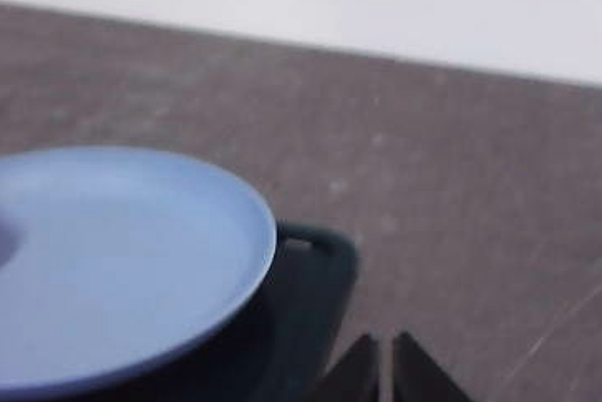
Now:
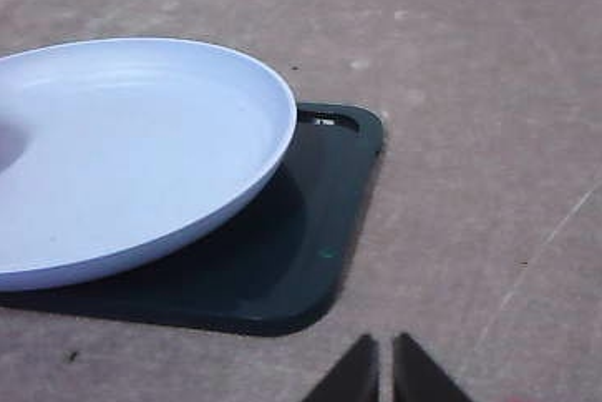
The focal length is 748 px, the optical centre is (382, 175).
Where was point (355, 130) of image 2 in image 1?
[329, 254]
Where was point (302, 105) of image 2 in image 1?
[281, 226]
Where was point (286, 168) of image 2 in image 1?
[261, 291]
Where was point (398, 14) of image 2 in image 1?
[377, 139]
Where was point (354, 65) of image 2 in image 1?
[332, 187]
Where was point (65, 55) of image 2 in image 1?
[59, 160]
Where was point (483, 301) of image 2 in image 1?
out of view
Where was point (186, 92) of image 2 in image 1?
[172, 205]
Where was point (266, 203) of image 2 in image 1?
[239, 324]
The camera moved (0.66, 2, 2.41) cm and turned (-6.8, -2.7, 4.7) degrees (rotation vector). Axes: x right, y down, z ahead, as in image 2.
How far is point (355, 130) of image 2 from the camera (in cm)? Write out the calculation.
Match in image 1: (329, 254)
Lens distortion: small
Corrected for the turn = (329, 254) rotated by (6.8, 2.7, -4.7) degrees = (368, 168)
Parallax in y = 168 - 130 = 38 px
Pixels from centre = 168 - 175 = -7 px
Depth = (focal length * move down - pixels from centre * move ahead) / parallax = (748 * 2 - (-7) * 2.41) / 38 = (1496 - (-16.87)) / 38 = 1512.87 / 38 = 39.8 cm
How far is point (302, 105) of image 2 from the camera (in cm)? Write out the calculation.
Match in image 1: (281, 226)
Lens distortion: small
Corrected for the turn = (281, 226) rotated by (6.8, 2.7, -4.7) degrees = (318, 144)
Parallax in y = 144 - 105 = 39 px
Pixels from centre = 144 - 175 = -31 px
Depth = (focal length * move down - pixels from centre * move ahead) / parallax = (748 * 2 - (-31) * 2.41) / 39 = (1496 - (-74.71)) / 39 = 1570.71 / 39 = 40.3 cm
